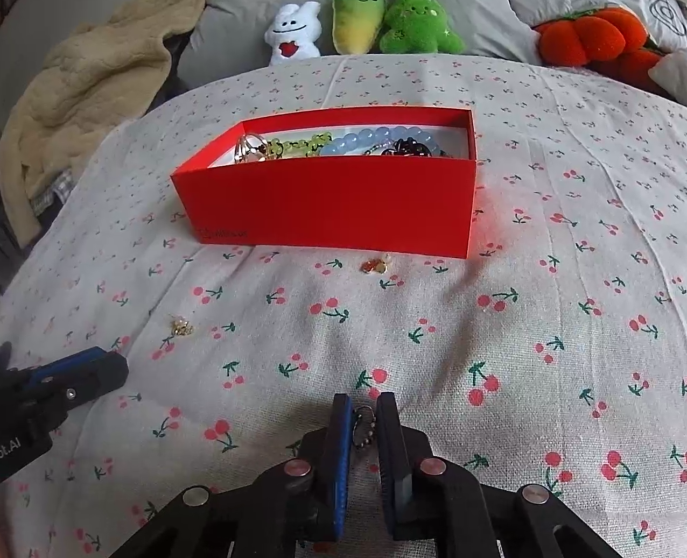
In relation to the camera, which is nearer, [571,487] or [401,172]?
[571,487]

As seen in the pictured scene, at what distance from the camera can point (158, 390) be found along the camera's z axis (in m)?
0.134

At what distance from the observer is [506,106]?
322mm

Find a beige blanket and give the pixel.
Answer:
(84, 102)

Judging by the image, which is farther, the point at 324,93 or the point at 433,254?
the point at 324,93

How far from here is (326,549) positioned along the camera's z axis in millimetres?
75

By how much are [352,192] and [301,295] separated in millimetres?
57

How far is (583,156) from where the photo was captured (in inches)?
8.82

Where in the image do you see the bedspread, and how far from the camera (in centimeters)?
(579, 371), 10.6 centimeters

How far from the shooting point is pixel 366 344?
0.138m

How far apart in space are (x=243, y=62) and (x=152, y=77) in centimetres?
27.3

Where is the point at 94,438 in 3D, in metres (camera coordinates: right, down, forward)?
(-0.125, 0.073, 0.115)

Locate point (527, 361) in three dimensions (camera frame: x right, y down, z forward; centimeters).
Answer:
(7.3, 3.2, 11.4)

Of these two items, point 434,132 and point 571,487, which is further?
point 434,132

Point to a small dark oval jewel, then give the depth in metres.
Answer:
[364, 425], 0.109 metres

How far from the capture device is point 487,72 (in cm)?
35.9

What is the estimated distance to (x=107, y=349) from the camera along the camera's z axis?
0.162m

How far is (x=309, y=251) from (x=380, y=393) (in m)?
0.098

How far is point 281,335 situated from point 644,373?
16.8cm

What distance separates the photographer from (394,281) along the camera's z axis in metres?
0.162
